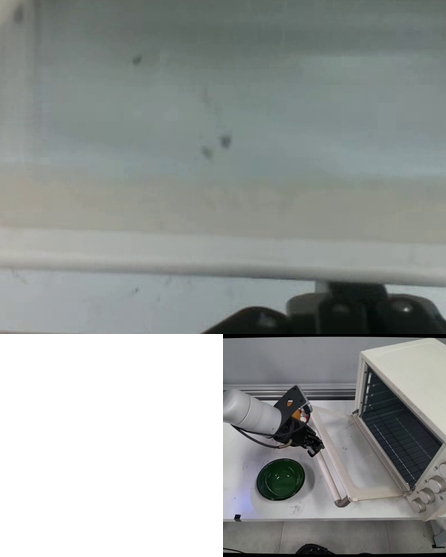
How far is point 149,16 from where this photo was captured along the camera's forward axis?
0.384 metres

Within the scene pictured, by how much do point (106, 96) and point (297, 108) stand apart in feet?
0.337

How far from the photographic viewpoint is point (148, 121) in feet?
1.185

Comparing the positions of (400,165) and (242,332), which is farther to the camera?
(400,165)

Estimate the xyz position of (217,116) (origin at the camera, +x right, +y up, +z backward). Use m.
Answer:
(-0.003, 0.027, -0.359)

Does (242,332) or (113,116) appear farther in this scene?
(113,116)

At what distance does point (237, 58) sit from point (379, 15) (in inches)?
3.18

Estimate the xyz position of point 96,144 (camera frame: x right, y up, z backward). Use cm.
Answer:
(-6.6, 1.2, -35.9)

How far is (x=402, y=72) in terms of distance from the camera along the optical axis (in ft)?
1.183

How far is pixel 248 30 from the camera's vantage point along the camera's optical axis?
376 millimetres

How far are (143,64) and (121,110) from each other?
3.0 cm

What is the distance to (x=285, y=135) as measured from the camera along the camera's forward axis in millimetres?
352

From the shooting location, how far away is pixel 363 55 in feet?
1.199

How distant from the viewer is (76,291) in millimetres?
334

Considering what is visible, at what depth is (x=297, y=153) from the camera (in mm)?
348

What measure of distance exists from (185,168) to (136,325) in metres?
0.081

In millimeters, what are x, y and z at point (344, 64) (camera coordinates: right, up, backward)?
(65, 55, -365)

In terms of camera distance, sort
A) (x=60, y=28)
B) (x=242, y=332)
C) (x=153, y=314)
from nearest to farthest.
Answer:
(x=242, y=332)
(x=153, y=314)
(x=60, y=28)

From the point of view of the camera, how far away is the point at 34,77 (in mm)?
375

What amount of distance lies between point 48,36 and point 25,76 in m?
0.027

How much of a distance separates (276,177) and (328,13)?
3.99 inches

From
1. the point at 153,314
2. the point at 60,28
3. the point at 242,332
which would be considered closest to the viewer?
the point at 242,332
